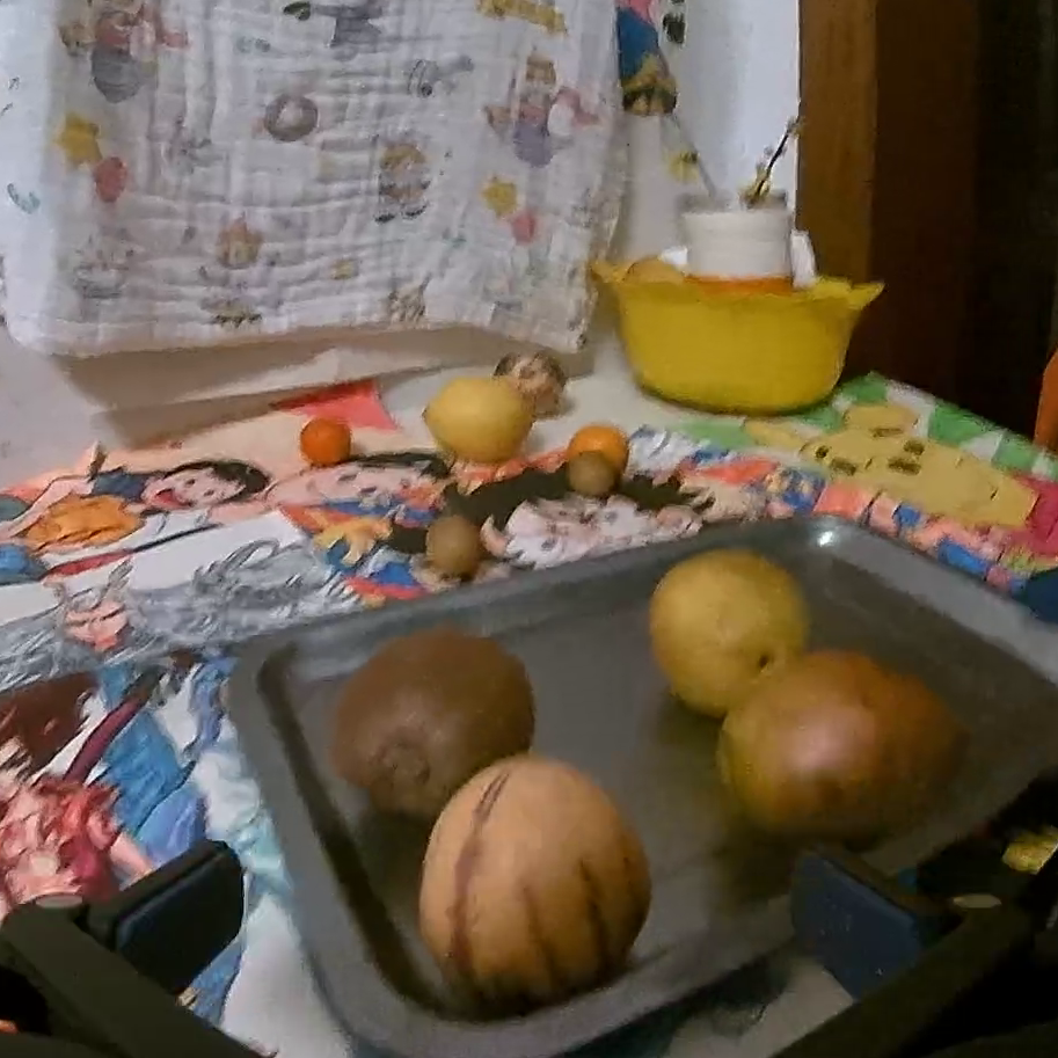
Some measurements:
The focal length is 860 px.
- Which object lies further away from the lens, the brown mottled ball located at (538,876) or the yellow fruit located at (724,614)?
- The yellow fruit, I'd say.
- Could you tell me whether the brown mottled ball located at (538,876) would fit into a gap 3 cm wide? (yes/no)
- no
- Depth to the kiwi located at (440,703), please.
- Approximately 22 cm.
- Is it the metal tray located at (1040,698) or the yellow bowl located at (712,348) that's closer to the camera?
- The metal tray is closer to the camera.
